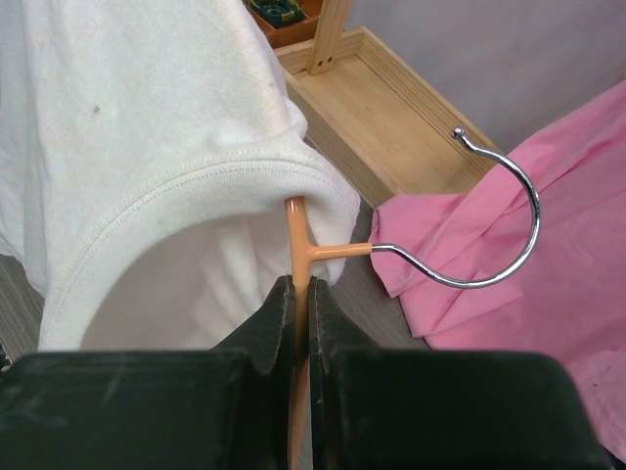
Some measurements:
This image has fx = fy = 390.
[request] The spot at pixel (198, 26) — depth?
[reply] Approx. 0.135 m.
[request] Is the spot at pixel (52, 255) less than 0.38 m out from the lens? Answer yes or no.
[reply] Yes.
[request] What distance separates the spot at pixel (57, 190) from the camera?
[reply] Approx. 0.161 m.
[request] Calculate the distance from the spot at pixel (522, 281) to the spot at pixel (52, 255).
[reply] Approx. 0.450 m.
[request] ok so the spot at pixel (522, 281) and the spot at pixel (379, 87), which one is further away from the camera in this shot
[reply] The spot at pixel (379, 87).
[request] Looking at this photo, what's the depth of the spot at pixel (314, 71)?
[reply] Approx. 0.652 m.
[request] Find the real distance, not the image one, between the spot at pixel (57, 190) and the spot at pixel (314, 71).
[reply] Approx. 0.569 m.
